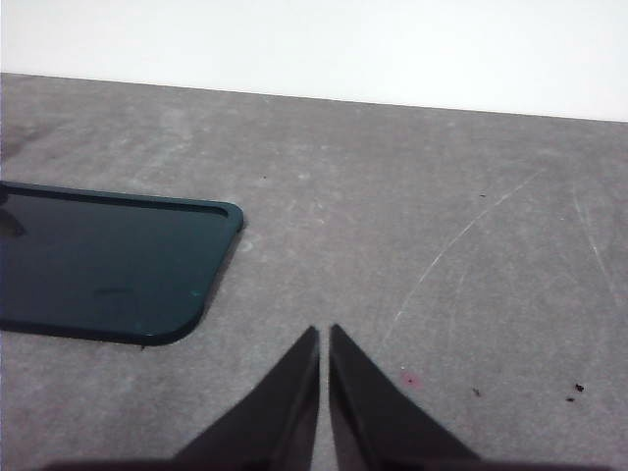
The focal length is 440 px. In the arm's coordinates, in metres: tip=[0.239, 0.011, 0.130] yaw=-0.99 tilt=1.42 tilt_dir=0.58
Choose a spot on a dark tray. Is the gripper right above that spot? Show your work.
Dark tray: pixel (97, 260)
Going straight down, the gripper lands: below the picture
Gap right in the picture: about -0.164 m
Gap up in the picture: about 0.182 m
Picture right, in the arm's axes = (cos(yaw), sin(yaw)) = (cos(-0.99), sin(-0.99)) = (0.549, -0.836)
Picture up, in the arm's axes = (-sin(yaw), cos(yaw)) = (0.836, 0.549)
Move = gap right * picture right + gap up * picture up = -0.164 * (0.549, -0.836) + 0.182 * (0.836, 0.549) = (0.062, 0.237) m
Target = tip + move = (0.239, 0.011) + (0.062, 0.237) = (0.301, 0.248) m
Distance to move = sqrt(0.062^2 + 0.237^2) = 0.245 m
Lined up (within 0.02 m)? 0.245 >= 0.02, so no
